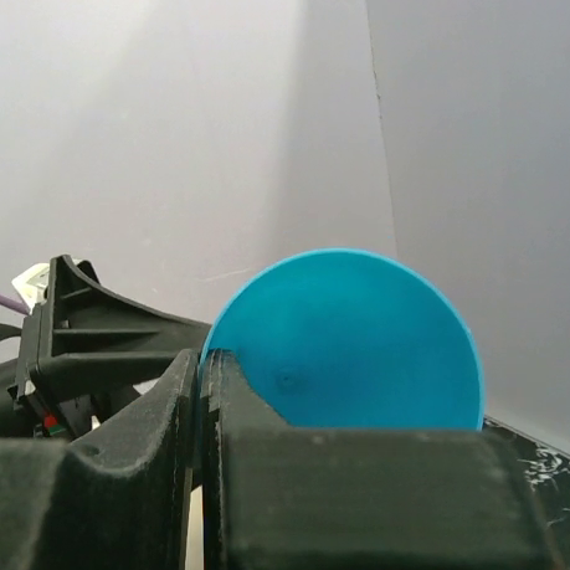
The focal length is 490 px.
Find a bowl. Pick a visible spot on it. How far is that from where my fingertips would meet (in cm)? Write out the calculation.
Where the fingertips would meet: at (202, 357), depth ≈ 14.9 cm
Bowl: at (354, 337), depth ≈ 16.4 cm
Ahead = object depth − fingertip depth = 16.4 − 14.9 = 1.5 cm
Right of the fingertips ≈ 5.0 cm
Down from the fingertips ≈ -0.5 cm
Distance = √(ahead² + right² + down²) = √(1.5² + 5.0² + (-0.5)²) = 5.2 cm
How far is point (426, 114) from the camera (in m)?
0.710
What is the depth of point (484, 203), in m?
0.684
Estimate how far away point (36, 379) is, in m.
0.194
